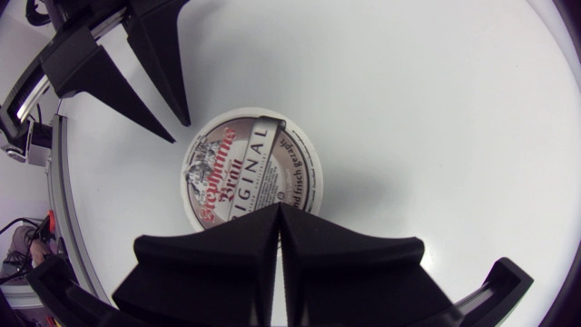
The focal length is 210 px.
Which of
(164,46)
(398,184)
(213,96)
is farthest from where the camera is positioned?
(213,96)

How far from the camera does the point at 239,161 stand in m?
0.137

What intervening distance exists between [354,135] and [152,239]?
11.6 cm

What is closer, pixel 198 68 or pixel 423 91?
pixel 423 91

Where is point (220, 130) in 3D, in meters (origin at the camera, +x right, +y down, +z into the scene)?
(-0.045, -0.016, 0.144)

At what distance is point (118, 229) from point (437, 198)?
0.290 meters

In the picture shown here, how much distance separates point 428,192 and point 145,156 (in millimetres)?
227

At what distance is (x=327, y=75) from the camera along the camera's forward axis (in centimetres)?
13.2

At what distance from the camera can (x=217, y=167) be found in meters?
0.141

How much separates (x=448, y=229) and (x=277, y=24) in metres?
0.201

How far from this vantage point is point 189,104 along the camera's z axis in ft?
0.513

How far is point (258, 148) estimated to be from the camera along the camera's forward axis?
135mm

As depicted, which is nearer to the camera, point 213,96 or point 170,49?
point 170,49

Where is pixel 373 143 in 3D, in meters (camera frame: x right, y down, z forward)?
(0.056, -0.006, 0.118)

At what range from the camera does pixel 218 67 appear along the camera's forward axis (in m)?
0.155

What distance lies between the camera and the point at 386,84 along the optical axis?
0.121 m

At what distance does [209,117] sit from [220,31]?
0.088 metres

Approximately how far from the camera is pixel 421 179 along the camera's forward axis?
4.25 inches

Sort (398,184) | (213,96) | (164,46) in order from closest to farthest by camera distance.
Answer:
(164,46) → (398,184) → (213,96)

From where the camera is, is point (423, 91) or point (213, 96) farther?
point (213, 96)

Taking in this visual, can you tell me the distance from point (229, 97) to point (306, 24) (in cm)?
8.5

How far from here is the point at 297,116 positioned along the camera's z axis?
13.2 cm

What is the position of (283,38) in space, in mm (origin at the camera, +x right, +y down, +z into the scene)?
(1, -89, 144)
